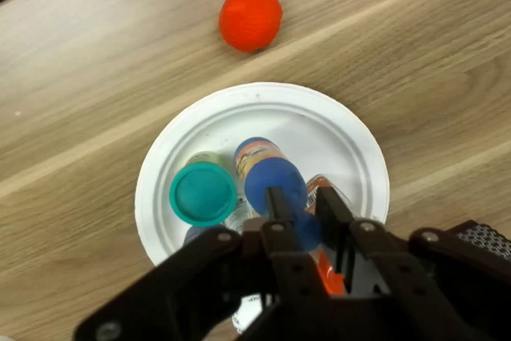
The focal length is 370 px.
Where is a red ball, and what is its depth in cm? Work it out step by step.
Location: (250, 17)
Edge pixels: (224, 3), (276, 34)
Apparent size = √((276 − 224)² + (34 − 3)²) = 61 px
Physical size ≈ 4.3 cm
Depth = focal length × physical size / apparent size = 370 × 4.3 / 61 = 26.1 cm
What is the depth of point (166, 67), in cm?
30.0
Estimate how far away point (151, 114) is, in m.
0.312
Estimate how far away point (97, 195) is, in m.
0.334
